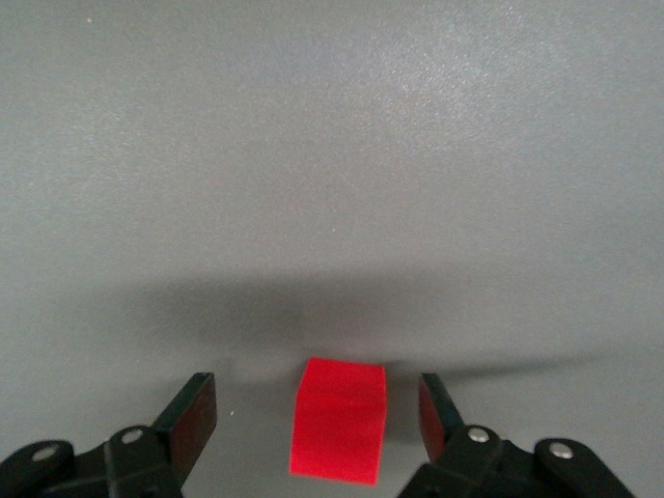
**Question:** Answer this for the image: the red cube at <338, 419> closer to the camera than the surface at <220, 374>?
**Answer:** yes

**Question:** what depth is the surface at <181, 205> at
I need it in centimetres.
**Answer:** about 17.8cm

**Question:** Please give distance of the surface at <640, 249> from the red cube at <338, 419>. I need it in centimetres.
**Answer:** about 14.4cm

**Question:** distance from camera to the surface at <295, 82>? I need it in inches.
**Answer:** about 6.6in

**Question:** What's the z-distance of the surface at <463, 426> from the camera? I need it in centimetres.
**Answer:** about 11.2cm

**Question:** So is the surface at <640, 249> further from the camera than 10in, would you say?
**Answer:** no

